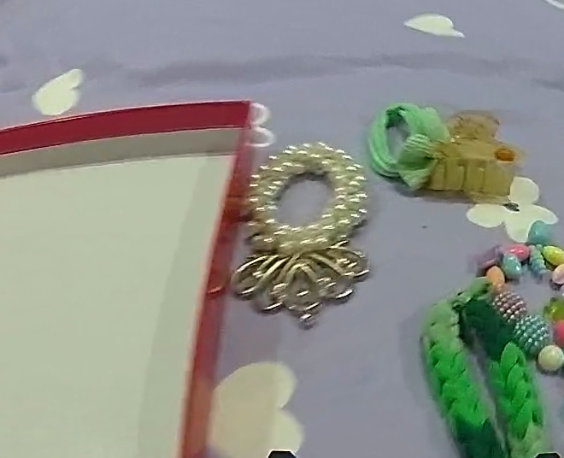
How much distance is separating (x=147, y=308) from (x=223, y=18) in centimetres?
21.2

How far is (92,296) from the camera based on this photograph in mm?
209

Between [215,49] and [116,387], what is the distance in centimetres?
21.5

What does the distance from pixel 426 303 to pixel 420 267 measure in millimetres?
18

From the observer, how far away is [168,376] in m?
0.18

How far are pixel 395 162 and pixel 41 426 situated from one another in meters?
0.18

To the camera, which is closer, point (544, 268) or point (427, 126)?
point (544, 268)

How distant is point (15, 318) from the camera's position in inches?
8.16

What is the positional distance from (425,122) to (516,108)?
0.219ft

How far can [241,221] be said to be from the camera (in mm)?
219

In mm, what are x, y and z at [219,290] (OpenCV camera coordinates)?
(-22, 21, 186)

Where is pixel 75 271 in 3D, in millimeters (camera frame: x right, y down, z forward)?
(-92, 15, 221)

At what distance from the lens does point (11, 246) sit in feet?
0.78

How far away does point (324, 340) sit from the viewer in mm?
184

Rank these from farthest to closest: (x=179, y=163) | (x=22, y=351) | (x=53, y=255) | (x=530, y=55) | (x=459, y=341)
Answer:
(x=530, y=55) > (x=179, y=163) > (x=53, y=255) > (x=22, y=351) > (x=459, y=341)

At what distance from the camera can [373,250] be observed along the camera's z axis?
211 millimetres

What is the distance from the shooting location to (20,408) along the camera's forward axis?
17.6 centimetres

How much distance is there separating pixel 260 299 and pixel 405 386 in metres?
0.06

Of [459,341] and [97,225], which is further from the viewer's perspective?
[97,225]

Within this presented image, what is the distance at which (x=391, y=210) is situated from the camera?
22.6 cm

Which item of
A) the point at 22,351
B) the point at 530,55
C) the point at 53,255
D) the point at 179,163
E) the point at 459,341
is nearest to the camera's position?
the point at 459,341

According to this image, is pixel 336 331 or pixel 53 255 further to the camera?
pixel 53 255

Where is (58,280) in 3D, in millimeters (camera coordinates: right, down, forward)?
(-99, 18, 218)
